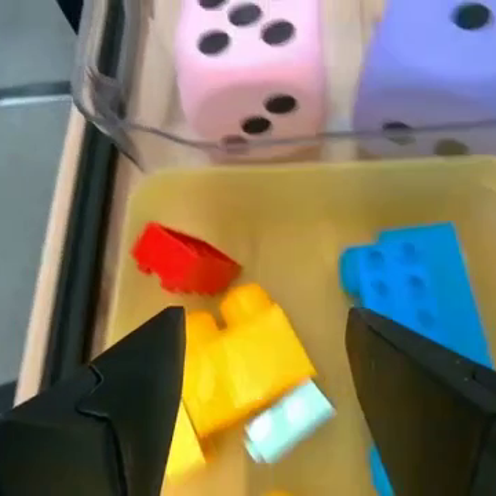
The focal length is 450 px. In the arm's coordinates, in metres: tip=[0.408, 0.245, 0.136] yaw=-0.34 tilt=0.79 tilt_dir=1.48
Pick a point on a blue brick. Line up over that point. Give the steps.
Blue brick: at (420, 281)
Going straight down, the gripper lands at: (310, 385)
Gap right in the picture ≈ 0.054 m
Gap up in the picture ≈ 0.042 m
Picture right, in the arm's axes = (cos(yaw), sin(yaw)) = (cos(-0.34), sin(-0.34)) = (0.943, -0.333)
Picture up, in the arm's axes = (-sin(yaw), cos(yaw)) = (0.333, 0.943)
Move = gap right × picture right + gap up × picture up = 0.054 × (0.943, -0.333) + 0.042 × (0.333, 0.943) = (0.065, 0.022) m
New position = tip + move = (0.408, 0.245) + (0.065, 0.022) = (0.473, 0.267) m
Distance to move = √(0.065² + 0.022²) = 0.069 m
Lined up already (within 0.02 m)? 0.069 ≥ 0.02, so no
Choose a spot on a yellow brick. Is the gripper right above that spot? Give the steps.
Yellow brick: at (248, 361)
Going straight down, the gripper lands at: (310, 385)
Gap right in the picture ≈ -0.028 m
Gap up in the picture ≈ 0.011 m
Picture right, in the arm's axes = (cos(yaw), sin(yaw)) = (cos(-0.34), sin(-0.34)) = (0.943, -0.333)
Picture up, in the arm's axes = (-sin(yaw), cos(yaw)) = (0.333, 0.943)
Move = gap right × picture right + gap up × picture up = -0.028 × (0.943, -0.333) + 0.011 × (0.333, 0.943) = (-0.023, 0.020) m
New position = tip + move = (0.408, 0.245) + (-0.023, 0.020) = (0.385, 0.265) m
Distance to move = √((-0.023)² + 0.020²) = 0.030 m
Lined up (within 0.02 m)? 0.030 ≥ 0.02, so no
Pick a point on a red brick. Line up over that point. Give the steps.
Red brick: at (183, 259)
Going straight down, the gripper lands at: (310, 385)
Gap right in the picture ≈ -0.050 m
Gap up in the picture ≈ 0.052 m
Picture right, in the arm's axes = (cos(yaw), sin(yaw)) = (cos(-0.34), sin(-0.34)) = (0.943, -0.333)
Picture up, in the arm's axes = (-sin(yaw), cos(yaw)) = (0.333, 0.943)
Move = gap right × picture right + gap up × picture up = -0.050 × (0.943, -0.333) + 0.052 × (0.333, 0.943) = (-0.030, 0.066) m
New position = tip + move = (0.408, 0.245) + (-0.030, 0.066) = (0.378, 0.311) m
Distance to move = √((-0.030)² + 0.066²) = 0.072 m
Lined up already (within 0.02 m)? 0.072 ≥ 0.02, so no
